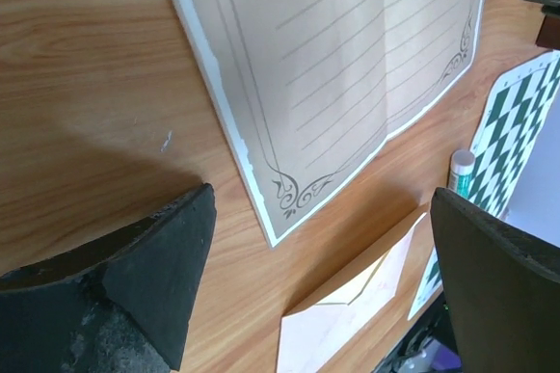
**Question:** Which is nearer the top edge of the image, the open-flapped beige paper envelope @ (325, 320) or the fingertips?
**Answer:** the fingertips

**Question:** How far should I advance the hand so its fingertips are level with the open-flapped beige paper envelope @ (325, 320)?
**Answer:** 10 mm

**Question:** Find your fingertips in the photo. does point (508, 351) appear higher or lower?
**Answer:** lower

